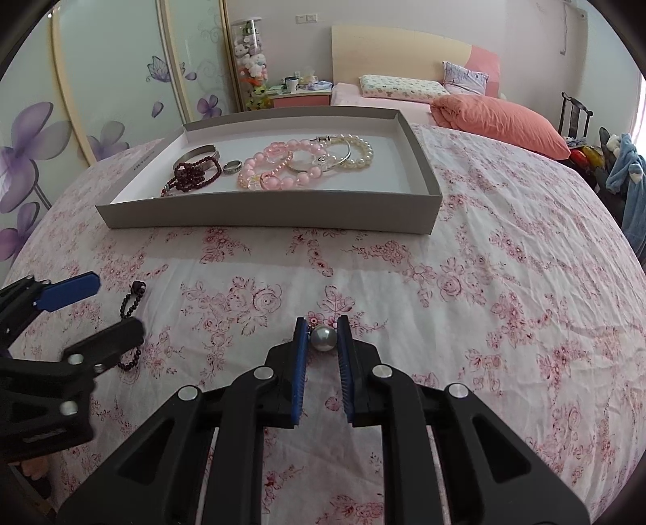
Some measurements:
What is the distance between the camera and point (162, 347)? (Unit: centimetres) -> 12.2
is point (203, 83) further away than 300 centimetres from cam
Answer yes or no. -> no
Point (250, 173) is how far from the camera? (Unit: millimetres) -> 217
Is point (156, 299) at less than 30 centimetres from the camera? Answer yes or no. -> yes
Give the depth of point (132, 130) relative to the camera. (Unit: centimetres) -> 83.9
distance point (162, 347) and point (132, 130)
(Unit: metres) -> 1.320
